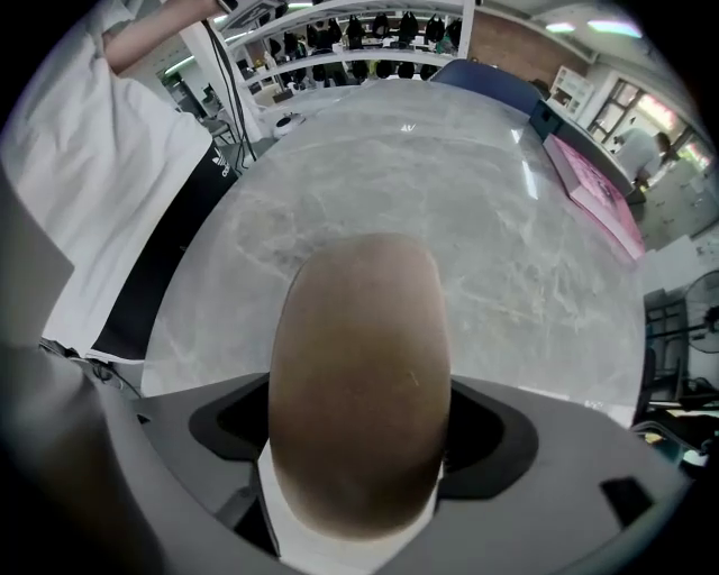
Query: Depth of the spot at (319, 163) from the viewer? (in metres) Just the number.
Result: 0.161
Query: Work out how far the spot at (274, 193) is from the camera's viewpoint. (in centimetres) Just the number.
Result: 15.5
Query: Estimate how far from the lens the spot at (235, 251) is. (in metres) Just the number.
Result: 0.141
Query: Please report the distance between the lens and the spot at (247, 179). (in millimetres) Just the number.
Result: 169
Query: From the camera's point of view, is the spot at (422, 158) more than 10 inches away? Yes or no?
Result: no
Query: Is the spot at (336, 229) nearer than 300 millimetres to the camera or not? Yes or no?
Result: yes
